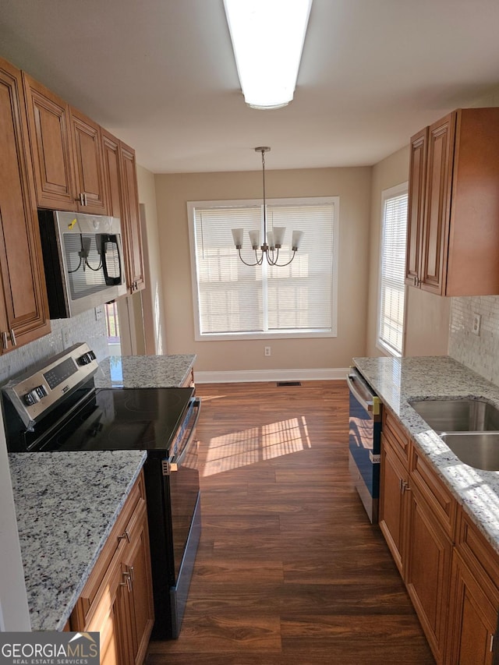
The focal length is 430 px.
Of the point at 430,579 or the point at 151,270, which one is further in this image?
the point at 151,270

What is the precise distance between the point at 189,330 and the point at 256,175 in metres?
2.02

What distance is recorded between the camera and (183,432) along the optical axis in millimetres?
2105

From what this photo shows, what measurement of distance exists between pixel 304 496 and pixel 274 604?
942 millimetres

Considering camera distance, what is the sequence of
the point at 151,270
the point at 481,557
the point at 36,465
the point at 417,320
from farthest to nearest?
1. the point at 151,270
2. the point at 417,320
3. the point at 36,465
4. the point at 481,557

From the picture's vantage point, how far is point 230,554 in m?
2.50

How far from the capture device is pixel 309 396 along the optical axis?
16.1ft

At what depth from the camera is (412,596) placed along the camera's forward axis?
6.68 feet

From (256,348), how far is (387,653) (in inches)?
150

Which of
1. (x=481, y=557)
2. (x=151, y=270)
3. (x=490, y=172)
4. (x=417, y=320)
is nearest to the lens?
(x=481, y=557)

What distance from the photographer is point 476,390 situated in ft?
7.66

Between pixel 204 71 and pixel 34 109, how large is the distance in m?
0.76

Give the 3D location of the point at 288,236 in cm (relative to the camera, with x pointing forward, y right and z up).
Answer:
(517, 47, 114)

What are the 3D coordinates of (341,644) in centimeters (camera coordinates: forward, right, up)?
(192, 41, -138)

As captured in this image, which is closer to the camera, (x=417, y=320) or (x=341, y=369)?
(x=417, y=320)

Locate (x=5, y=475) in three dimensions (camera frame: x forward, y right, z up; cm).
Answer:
(70, -39, -23)

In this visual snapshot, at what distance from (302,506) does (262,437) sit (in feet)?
3.52

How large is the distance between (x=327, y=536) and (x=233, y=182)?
389cm

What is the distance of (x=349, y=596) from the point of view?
7.14 feet

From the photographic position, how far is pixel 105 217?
2230 mm

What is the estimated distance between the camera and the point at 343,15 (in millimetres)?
1489

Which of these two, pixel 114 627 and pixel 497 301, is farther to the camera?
pixel 497 301

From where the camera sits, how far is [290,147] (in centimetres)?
372
